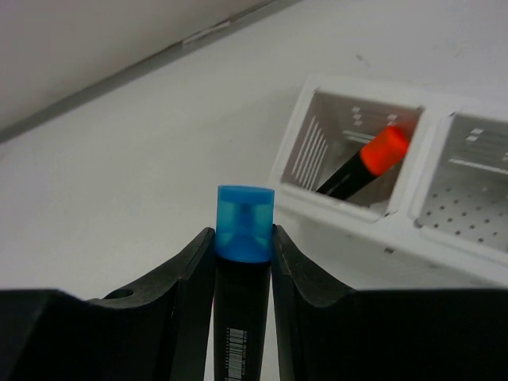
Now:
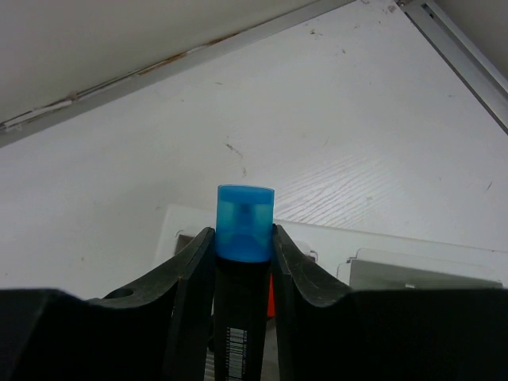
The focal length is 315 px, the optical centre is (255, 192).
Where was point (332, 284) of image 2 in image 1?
on the gripper
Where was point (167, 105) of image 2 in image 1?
[307, 22]
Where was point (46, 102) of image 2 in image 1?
[212, 24]
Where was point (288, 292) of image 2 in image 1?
on the gripper
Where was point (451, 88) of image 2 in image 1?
out of view
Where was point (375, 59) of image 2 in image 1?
out of view
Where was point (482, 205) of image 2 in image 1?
out of view
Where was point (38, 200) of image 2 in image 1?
[203, 98]
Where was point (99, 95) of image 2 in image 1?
[252, 16]
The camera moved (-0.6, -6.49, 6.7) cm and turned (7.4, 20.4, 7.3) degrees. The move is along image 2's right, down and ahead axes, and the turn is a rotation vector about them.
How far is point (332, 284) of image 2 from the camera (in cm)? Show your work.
Same point in image 1: it moves with the camera, so can't triangulate
Depth ≈ 8.0 cm
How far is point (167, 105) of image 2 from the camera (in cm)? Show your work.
Same point in image 1: (307, 22)
Lens distortion: small
Corrected for the turn = (307, 22) rotated by (-7.4, -20.4, -7.3) degrees = (175, 71)
Shift in y = 71 − 105 = -34 px
Pixels from centre = 71 − 192 = -121 px
Depth = (focal length × move down − pixels from centre × move ahead) ÷ shift = (315 × (-6.49) − (-121) × 6.7) ÷ (-34) = (-2044.35 − (-810.7)) ÷ (-34) = -1233.65 ÷ (-34) = 36.3 cm
